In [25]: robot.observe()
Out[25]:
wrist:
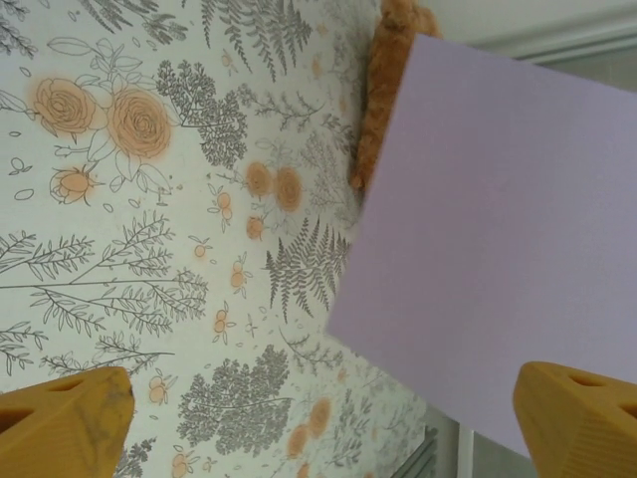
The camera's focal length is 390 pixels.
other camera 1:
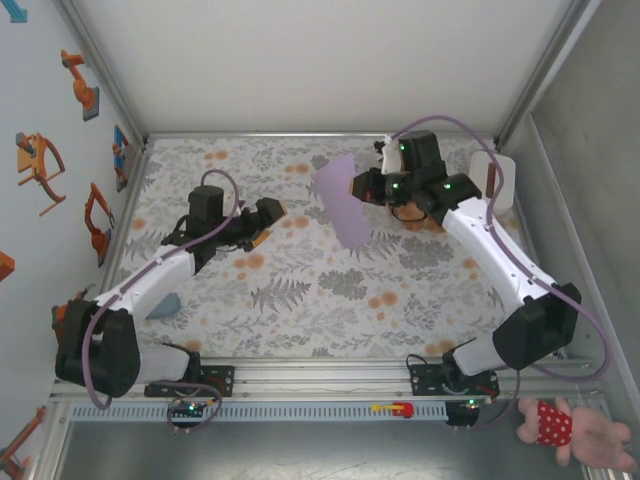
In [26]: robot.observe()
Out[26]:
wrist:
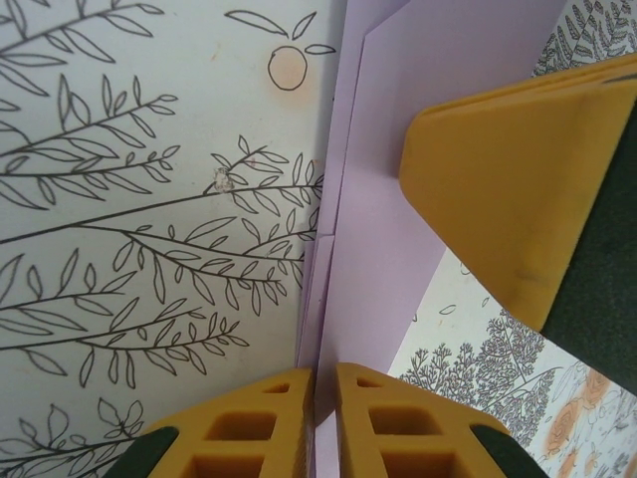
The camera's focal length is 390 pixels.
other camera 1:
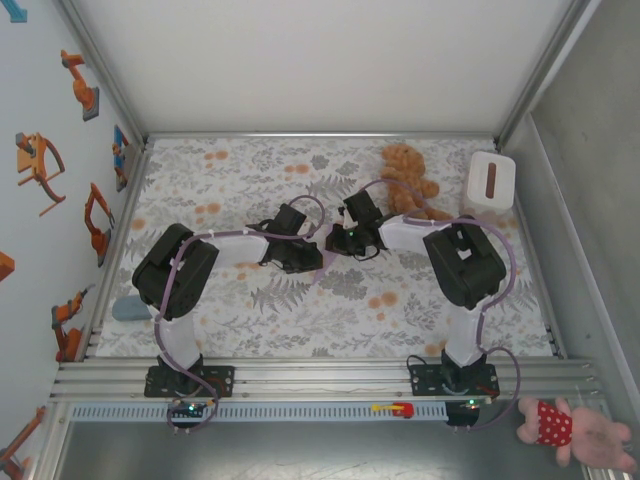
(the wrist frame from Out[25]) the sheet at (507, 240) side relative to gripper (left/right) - Right.
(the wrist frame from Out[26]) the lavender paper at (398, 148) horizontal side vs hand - Right.
